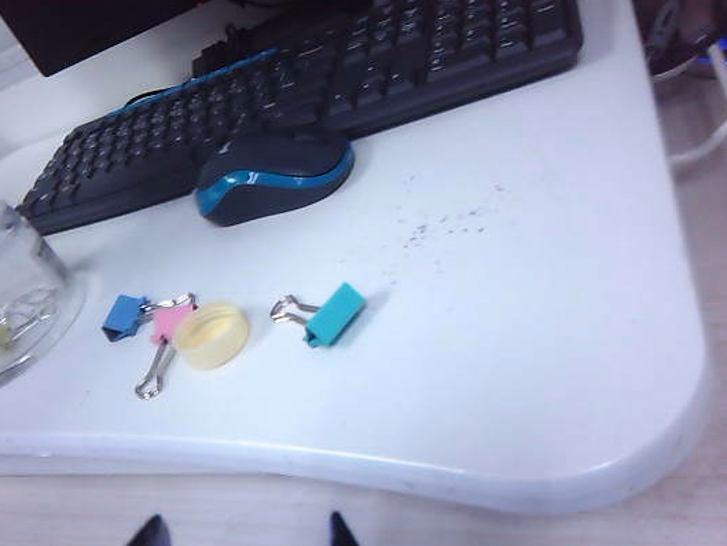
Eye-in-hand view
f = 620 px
To carry the blue clip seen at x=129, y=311 over to the mouse, should the arm head toward the right side of the frame? yes
Between the mouse and the blue clip, which has the larger pixel column number, counting from the image's left edge: the blue clip or the mouse? the mouse
Zoomed in at the top of this image and scrolling down, which of the blue clip or the mouse comes into view first? the mouse
